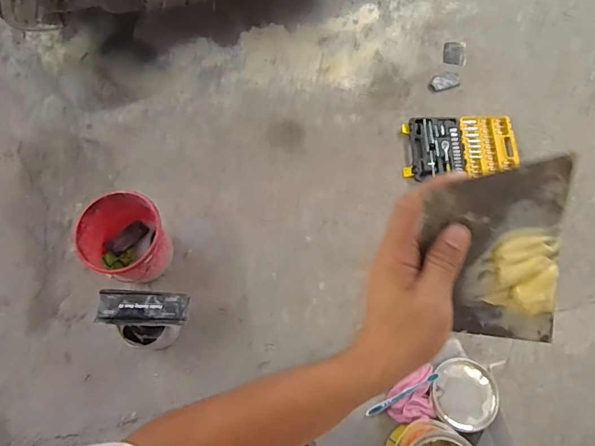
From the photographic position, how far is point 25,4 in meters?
1.715

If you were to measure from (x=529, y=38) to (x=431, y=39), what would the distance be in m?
0.436

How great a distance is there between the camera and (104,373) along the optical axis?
149.0cm

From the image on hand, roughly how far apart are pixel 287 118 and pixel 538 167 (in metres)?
1.612

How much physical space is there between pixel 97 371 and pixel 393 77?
5.257 ft

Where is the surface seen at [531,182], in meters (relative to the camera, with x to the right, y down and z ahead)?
(0.155, -0.027, 0.298)

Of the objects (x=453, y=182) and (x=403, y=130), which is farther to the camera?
(x=403, y=130)

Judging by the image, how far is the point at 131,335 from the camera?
1.383 meters

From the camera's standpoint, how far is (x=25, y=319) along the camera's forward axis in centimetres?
159.9

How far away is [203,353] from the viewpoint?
1.527m

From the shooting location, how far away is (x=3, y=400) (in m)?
1.449

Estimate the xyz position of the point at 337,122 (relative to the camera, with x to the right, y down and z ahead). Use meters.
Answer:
(0.160, -0.405, 1.804)

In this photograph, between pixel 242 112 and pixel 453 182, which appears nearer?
pixel 453 182

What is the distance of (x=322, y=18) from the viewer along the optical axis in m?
2.049

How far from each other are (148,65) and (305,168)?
867 millimetres

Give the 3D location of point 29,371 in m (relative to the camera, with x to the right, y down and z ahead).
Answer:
(-0.890, 0.494, 1.492)

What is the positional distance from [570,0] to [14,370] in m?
2.756

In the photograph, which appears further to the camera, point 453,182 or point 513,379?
point 513,379

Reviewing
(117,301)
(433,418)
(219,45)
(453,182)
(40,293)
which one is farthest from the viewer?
(219,45)

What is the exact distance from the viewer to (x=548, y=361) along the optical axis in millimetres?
1460

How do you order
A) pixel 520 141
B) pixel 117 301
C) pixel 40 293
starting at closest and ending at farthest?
pixel 117 301 < pixel 40 293 < pixel 520 141

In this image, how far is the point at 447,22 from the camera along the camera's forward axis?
2.031 metres

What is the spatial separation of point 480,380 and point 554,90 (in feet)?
4.685
